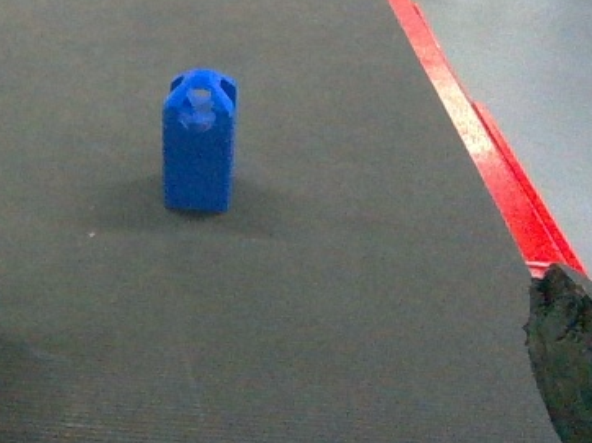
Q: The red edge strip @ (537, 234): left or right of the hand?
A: Right.
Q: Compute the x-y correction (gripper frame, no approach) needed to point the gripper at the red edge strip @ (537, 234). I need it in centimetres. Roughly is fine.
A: Right: 21 cm / down: 22 cm.
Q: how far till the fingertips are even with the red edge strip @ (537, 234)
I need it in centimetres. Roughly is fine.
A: 28 cm.
